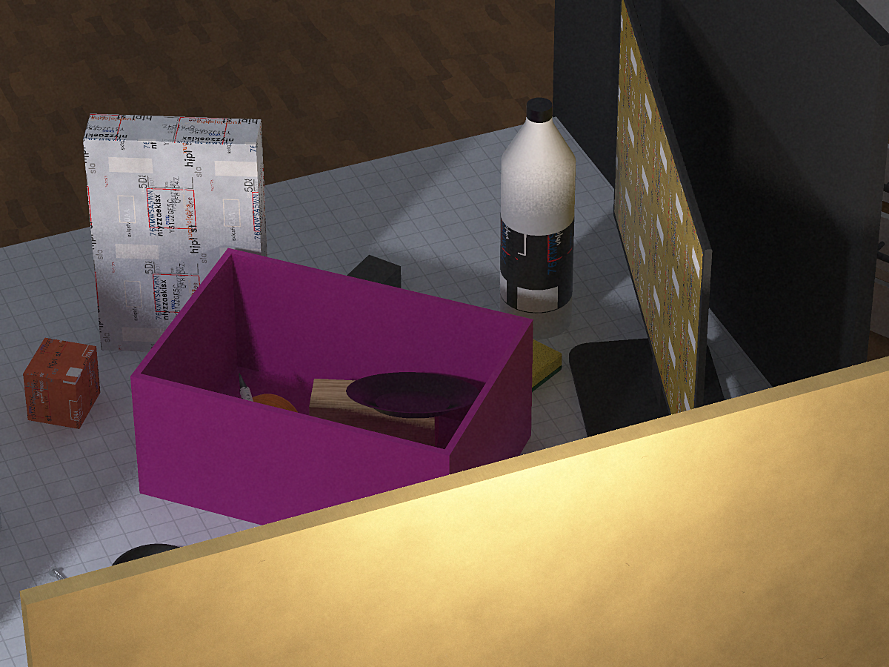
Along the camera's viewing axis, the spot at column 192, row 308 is 12 ft out.
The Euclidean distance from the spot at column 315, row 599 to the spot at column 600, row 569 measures 1 ft.
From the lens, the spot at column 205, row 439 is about 12 ft away.
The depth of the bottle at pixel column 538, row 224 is 12 ft.
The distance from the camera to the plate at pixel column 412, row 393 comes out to 12 ft.
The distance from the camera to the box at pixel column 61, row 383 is 12 ft.
